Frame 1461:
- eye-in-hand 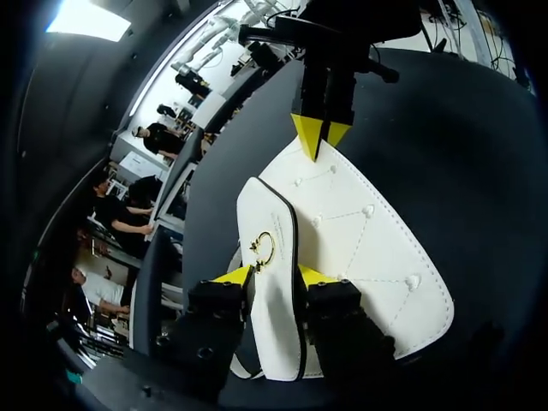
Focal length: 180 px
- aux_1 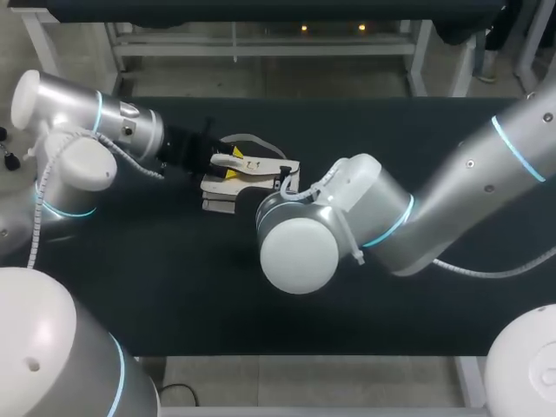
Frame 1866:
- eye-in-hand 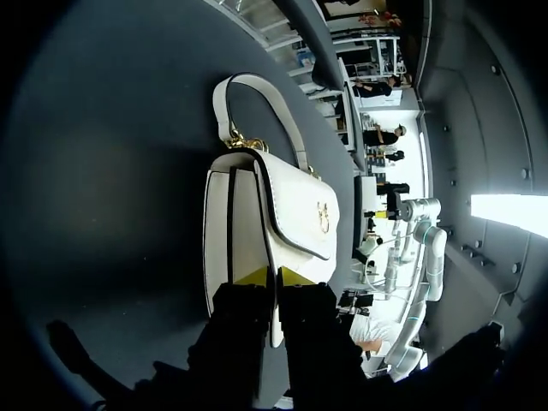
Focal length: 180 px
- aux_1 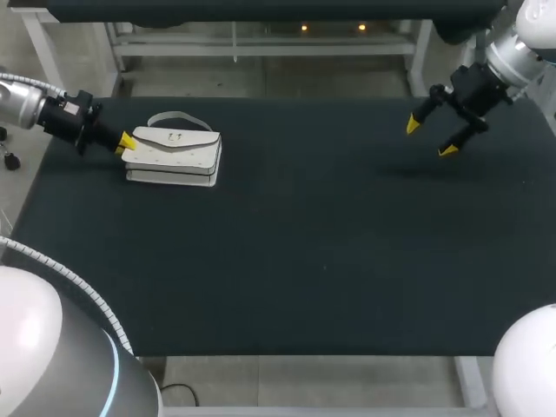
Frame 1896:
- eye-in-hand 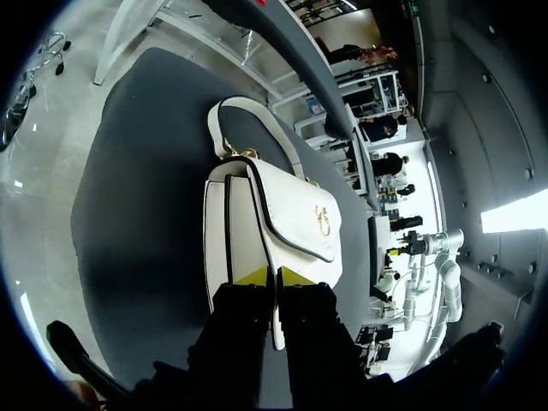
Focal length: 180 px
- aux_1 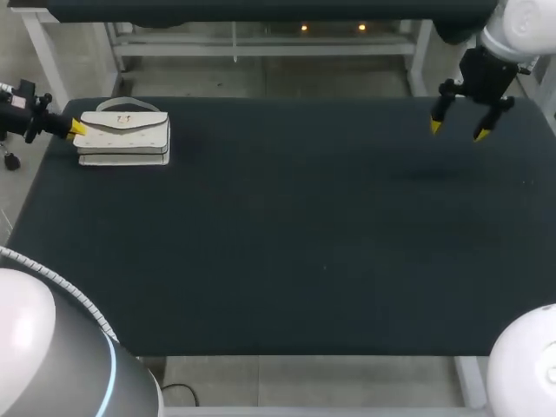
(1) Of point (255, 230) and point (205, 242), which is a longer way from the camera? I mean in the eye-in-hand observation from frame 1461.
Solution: point (205, 242)
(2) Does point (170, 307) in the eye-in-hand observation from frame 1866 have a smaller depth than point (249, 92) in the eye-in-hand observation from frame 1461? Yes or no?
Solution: Yes
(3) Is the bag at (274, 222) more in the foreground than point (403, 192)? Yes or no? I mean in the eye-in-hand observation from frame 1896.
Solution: Yes
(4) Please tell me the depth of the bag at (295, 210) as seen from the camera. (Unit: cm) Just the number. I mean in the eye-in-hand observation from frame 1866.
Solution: 12.9
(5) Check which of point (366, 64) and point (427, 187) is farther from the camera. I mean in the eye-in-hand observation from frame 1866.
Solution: point (427, 187)
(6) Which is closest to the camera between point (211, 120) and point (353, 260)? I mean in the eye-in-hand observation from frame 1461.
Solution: point (353, 260)
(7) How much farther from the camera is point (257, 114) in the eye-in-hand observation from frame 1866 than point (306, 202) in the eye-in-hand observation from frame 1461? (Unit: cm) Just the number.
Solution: 4.3
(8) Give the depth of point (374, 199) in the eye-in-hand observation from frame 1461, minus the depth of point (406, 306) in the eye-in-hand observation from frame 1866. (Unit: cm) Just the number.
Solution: -318.8
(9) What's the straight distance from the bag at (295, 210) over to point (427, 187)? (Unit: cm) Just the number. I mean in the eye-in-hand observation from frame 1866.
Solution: 516.3
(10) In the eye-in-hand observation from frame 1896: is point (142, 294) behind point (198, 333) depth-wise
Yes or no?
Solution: No
